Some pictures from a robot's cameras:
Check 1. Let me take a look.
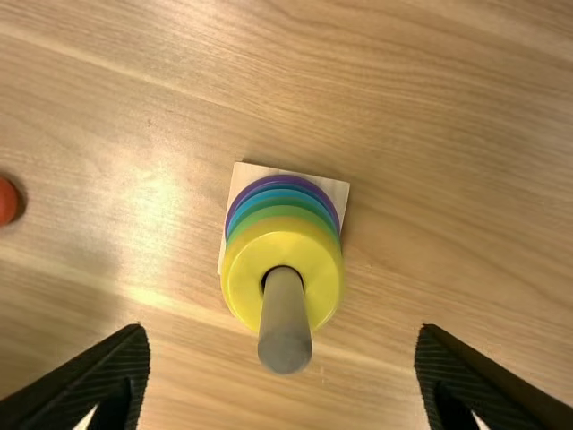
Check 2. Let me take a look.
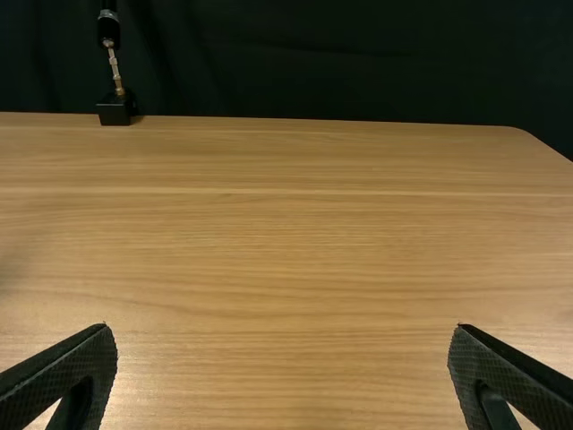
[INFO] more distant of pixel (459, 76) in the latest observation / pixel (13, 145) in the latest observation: pixel (459, 76) in the latest observation
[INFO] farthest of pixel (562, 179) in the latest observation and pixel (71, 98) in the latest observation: pixel (71, 98) in the latest observation
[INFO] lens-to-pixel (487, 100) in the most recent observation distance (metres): 0.67
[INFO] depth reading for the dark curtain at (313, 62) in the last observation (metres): 0.64
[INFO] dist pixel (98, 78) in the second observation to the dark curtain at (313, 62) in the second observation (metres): 0.42
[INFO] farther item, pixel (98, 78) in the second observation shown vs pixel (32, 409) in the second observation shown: pixel (98, 78) in the second observation shown
